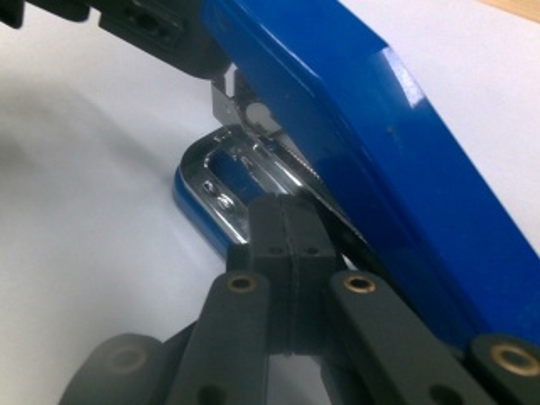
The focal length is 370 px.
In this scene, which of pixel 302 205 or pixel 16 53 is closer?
pixel 302 205

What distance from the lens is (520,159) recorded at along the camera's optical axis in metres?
0.154

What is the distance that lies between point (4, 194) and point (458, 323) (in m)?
0.154

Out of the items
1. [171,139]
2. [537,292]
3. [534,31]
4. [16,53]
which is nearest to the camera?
[537,292]

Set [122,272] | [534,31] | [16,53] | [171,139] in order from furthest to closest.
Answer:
[534,31] → [16,53] → [171,139] → [122,272]

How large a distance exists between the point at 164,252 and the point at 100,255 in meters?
0.022

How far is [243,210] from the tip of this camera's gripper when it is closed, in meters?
0.010

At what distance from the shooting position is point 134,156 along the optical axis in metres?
0.148

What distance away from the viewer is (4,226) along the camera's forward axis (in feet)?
0.413

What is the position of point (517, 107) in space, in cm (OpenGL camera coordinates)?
(11.2, 4.3, -17.4)

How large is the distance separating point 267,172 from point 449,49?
0.504 ft

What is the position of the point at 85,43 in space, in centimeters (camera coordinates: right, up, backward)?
(-10.4, 9.0, -19.8)

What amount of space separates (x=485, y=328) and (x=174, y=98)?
15.1 centimetres

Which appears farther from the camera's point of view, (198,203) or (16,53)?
(16,53)

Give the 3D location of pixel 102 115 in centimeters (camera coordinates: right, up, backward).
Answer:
(-7.7, 4.0, -16.2)

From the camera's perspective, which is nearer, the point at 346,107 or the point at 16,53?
the point at 346,107

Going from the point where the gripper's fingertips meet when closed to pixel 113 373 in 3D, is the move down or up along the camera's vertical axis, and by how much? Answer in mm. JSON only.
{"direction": "down", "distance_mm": 18}

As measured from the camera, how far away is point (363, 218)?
75 mm

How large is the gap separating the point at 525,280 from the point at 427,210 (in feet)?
0.068

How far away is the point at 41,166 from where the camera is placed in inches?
5.64

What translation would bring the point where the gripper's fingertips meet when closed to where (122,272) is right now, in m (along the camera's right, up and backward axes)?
(-0.049, -0.017, -0.004)

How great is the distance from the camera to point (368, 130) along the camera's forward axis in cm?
7.6

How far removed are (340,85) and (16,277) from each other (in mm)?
116

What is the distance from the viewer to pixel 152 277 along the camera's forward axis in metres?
0.117

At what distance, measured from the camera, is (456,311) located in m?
0.067

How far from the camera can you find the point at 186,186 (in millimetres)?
123

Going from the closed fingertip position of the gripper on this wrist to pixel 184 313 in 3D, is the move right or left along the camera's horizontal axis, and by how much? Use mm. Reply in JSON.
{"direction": "left", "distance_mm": 27}
